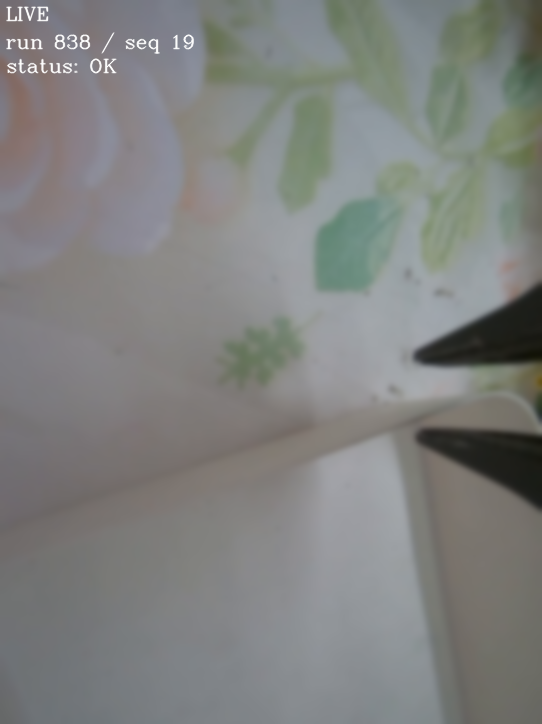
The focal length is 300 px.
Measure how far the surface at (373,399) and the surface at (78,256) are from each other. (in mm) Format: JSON {"estimate_mm": 117}
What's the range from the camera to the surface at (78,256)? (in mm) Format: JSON {"estimate_mm": 97}
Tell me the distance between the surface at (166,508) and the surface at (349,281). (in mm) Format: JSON {"estimate_mm": 111}
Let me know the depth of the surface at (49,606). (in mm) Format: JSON {"estimate_mm": 89}
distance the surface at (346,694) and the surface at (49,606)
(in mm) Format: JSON {"estimate_mm": 133}
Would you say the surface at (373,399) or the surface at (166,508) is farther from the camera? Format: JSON {"estimate": "surface at (373,399)"}
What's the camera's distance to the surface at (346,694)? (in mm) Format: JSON {"estimate_mm": 128}
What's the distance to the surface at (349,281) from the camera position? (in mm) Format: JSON {"estimate_mm": 132}
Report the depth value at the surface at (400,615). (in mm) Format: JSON {"estimate_mm": 139}
